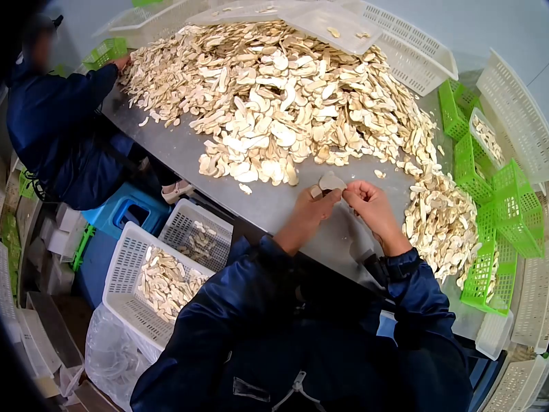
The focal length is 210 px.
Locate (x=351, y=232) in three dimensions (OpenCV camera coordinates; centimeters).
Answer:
(16.7, 5.9, 43.3)

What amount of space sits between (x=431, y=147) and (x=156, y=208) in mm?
1254

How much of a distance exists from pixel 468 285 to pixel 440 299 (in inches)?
10.49

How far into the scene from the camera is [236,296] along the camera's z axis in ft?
1.11

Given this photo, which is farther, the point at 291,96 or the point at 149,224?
the point at 149,224

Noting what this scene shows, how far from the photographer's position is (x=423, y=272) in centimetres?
29.3

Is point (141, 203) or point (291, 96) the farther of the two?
point (141, 203)

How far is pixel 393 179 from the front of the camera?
480 mm

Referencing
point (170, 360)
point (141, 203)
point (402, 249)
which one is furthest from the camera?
point (141, 203)

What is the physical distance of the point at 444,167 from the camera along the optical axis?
0.50 m

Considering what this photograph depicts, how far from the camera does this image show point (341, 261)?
1.359ft

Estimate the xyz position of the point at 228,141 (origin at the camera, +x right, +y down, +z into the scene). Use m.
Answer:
(-0.103, -0.140, 0.439)

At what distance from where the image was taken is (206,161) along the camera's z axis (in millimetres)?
466

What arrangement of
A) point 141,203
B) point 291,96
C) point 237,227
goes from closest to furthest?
point 291,96 → point 237,227 → point 141,203

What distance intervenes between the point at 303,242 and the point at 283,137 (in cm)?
22.1

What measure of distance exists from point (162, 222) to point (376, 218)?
1141 millimetres

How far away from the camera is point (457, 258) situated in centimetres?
38.2

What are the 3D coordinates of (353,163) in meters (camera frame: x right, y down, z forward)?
(0.193, -0.107, 0.487)

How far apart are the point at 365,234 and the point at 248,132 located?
1.114 feet

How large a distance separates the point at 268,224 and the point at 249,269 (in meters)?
0.12

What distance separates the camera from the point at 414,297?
0.28m

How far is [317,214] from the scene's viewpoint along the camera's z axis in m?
0.37

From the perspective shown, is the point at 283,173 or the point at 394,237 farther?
the point at 283,173
